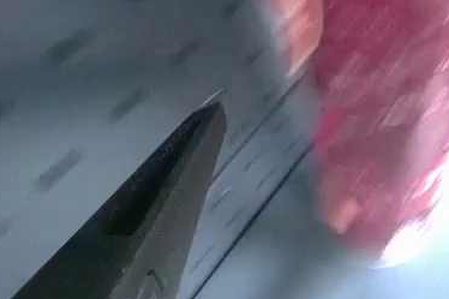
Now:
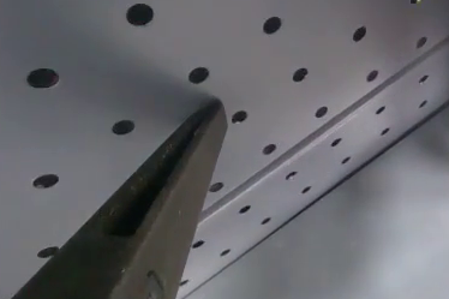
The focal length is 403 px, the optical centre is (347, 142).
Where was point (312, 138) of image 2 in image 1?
hidden
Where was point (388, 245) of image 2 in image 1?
out of view
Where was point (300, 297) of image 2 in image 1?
out of view
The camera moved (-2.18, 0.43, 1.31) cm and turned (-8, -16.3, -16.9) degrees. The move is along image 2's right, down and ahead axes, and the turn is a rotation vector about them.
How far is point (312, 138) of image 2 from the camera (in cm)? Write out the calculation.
In image 1: hidden, so can't triangulate
Depth by eye ≈ 17.1 cm
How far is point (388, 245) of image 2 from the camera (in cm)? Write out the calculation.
In image 1: out of view, so can't triangulate
Depth by eye ≈ 20.2 cm
